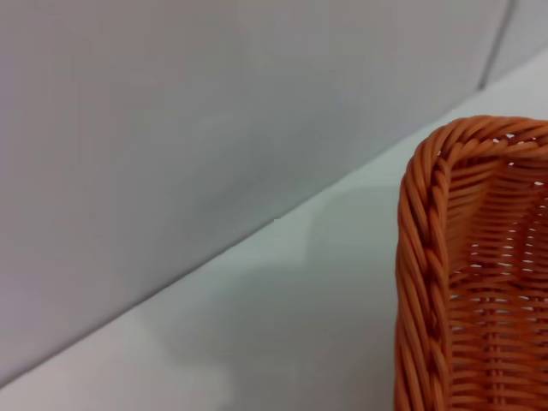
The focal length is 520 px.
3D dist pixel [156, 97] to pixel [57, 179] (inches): 1.9
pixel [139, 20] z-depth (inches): 6.5
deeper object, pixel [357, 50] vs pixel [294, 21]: pixel [357, 50]
